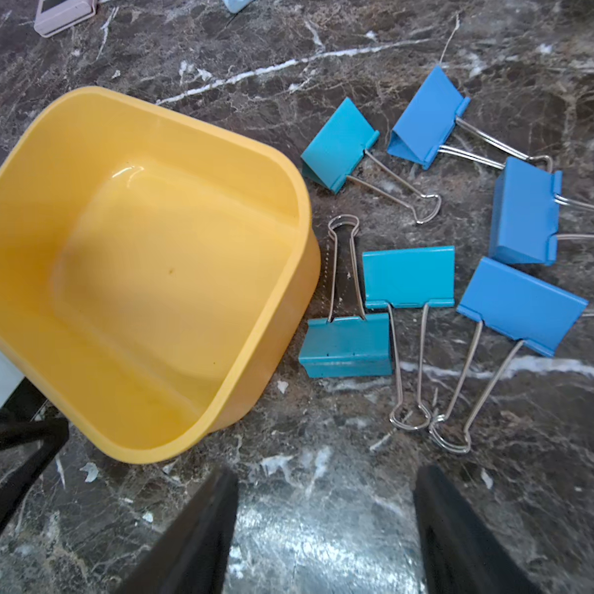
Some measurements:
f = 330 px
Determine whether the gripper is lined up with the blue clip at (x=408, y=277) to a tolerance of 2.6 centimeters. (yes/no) No
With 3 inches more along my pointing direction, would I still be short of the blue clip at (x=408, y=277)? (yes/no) Yes
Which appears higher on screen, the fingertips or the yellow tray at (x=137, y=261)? The yellow tray at (x=137, y=261) is higher in the frame.
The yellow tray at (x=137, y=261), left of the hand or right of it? For the yellow tray at (x=137, y=261), it's left.
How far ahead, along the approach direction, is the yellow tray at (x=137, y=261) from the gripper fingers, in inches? About 7.4 inches.
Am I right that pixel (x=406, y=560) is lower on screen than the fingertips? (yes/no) Yes.
